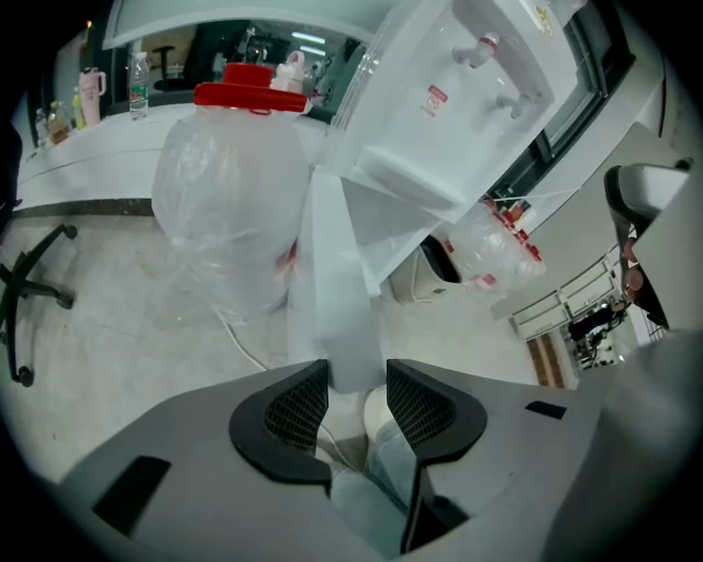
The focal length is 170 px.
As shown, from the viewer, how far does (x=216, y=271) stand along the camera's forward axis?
0.247 meters

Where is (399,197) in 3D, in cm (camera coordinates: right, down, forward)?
(8.0, -14.6, 26.9)

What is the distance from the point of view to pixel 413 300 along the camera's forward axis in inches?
24.41

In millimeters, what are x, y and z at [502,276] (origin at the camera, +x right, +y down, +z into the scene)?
(787, -19, 707)

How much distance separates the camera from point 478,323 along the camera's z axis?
2.924 ft

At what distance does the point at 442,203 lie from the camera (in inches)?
10.75

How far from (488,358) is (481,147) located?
110.7cm

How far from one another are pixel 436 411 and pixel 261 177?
277 millimetres

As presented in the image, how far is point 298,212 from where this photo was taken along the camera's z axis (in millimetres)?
256

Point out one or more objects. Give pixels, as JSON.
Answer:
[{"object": "cabinet door", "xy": [335, 273]}]

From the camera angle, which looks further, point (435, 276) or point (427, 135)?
point (435, 276)

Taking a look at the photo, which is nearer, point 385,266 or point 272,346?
point 272,346

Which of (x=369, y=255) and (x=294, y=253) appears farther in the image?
(x=369, y=255)

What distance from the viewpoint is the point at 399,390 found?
0.083 metres

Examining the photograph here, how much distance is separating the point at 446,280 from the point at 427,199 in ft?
1.585

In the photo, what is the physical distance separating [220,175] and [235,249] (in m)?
0.113

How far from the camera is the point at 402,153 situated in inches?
9.06

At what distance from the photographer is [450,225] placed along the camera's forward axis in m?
0.669
